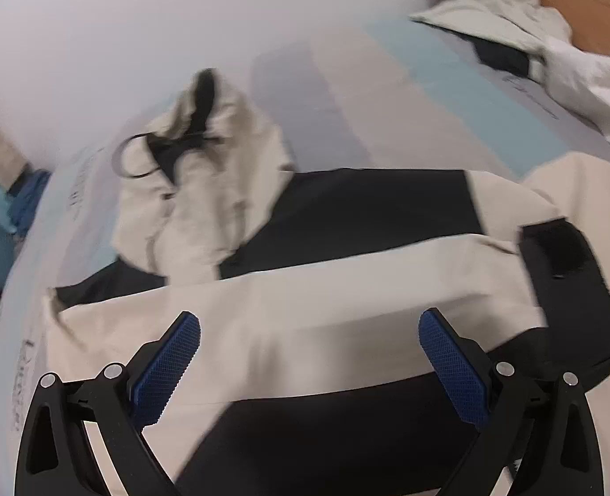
- the cream-and-black jacket at (310, 316) camera range: 17.5 cm
- depth of the surface at (127, 266): 26.5 cm
- the surface at (315, 462) depth: 12.0 cm
- the surface at (480, 286) distance from viewpoint: 14.1 cm
- the surface at (488, 192) camera distance: 15.5 cm
- camera depth of the surface at (328, 277): 18.6 cm
- the surface at (170, 188) depth from viewpoint: 30.3 cm
- the surface at (326, 261) camera range: 19.5 cm
